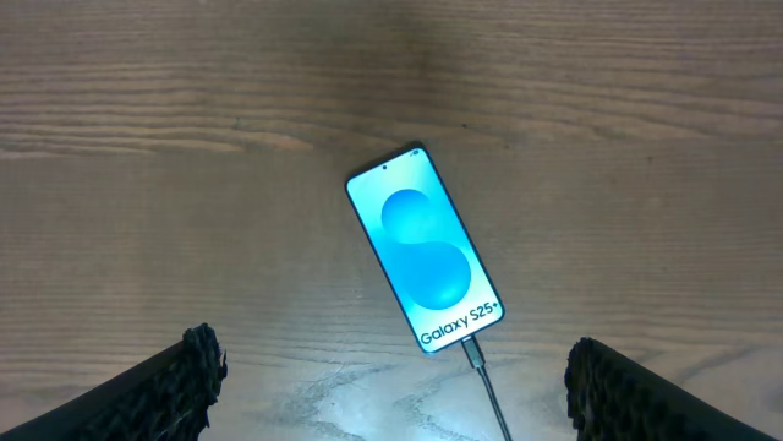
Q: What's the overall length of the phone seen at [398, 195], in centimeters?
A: Around 15.8 cm, longest side.
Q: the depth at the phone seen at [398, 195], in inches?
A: It's roughly 12.9 in from the lens.
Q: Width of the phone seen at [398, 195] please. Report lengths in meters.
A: roughly 0.073 m
